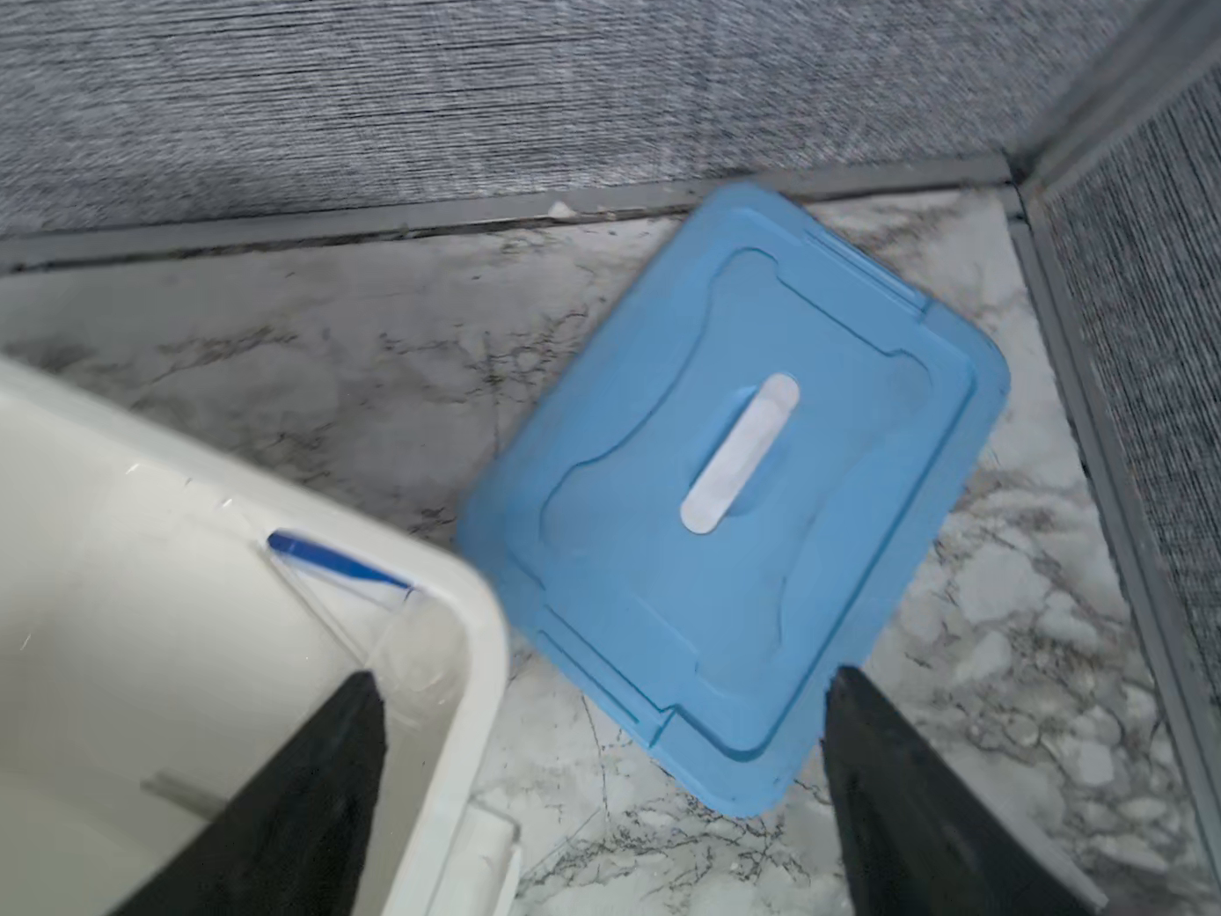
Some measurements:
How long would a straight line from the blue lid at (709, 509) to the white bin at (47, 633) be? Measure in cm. A string stretched from the blue lid at (709, 509) to the white bin at (47, 633) would measure 41 centimeters.
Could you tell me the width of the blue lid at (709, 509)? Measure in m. The width of the blue lid at (709, 509) is 0.24 meters.
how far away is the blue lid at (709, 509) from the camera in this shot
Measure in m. The blue lid at (709, 509) is at a depth of 0.37 meters.
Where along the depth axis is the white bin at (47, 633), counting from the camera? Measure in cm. The white bin at (47, 633) sits 36 centimeters from the camera.
